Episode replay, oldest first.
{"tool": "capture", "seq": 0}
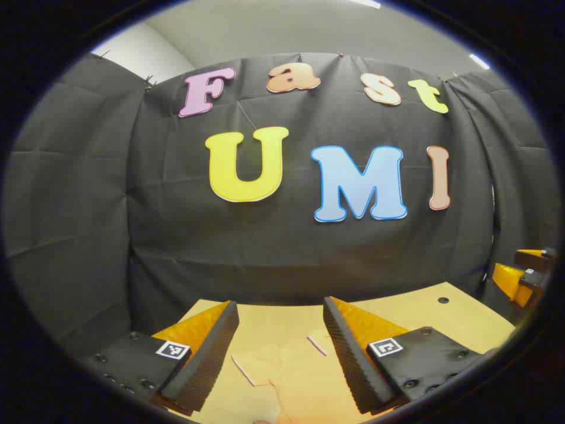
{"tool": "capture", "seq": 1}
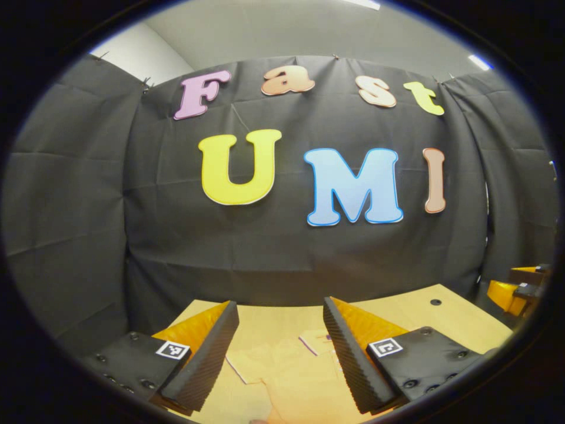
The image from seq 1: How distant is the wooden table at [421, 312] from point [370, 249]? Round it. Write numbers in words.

Thirty-nine centimetres

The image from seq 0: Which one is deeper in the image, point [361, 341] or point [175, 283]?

Point [175, 283]

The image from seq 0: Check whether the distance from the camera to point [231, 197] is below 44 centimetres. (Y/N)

N

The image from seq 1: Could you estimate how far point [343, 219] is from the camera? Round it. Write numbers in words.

Seventy-two centimetres

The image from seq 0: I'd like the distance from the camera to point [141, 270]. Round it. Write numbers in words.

Seventy-six centimetres

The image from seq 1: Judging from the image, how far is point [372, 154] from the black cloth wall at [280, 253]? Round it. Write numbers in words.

Sixty-two centimetres

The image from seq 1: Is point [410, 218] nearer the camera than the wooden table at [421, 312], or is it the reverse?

The wooden table at [421, 312]

